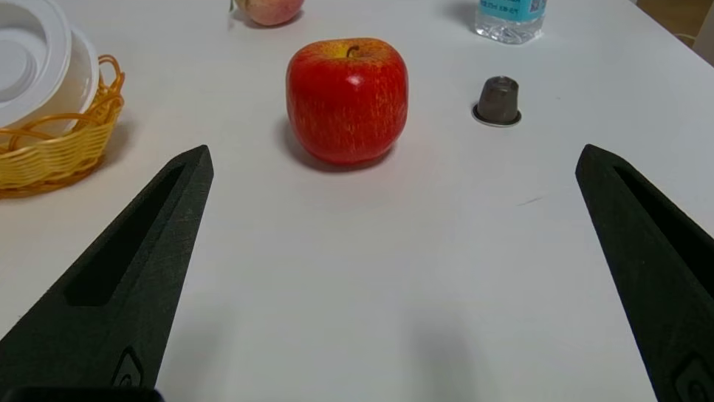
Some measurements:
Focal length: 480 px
Distance of the spot at (556, 262) from the lens? From where the picture was taken, the spot at (556, 262) is about 25.3 centimeters away.
Report the depth value at the spot at (532, 89). The estimated depth of the spot at (532, 89) from the camera is 39.7 centimeters.
Which is more close to camera, the spot at (278, 35) or the spot at (552, 345)? Looking at the spot at (278, 35) and the spot at (552, 345), the camera sits closer to the spot at (552, 345).
What distance is the spot at (675, 97) from the camera at? The distance from the camera to the spot at (675, 97) is 38.5 centimeters.
Please report the distance between the lens and the spot at (30, 12). From where the picture was taken, the spot at (30, 12) is about 29.3 centimeters away.
The spot at (532, 89) and the spot at (360, 375): distance? Going straight from the spot at (532, 89) to the spot at (360, 375) covers 29.3 centimeters.
How far apart, point to point, are the spot at (675, 97) and the spot at (30, 12)? The distance from the spot at (675, 97) to the spot at (30, 12) is 47.5 centimeters.
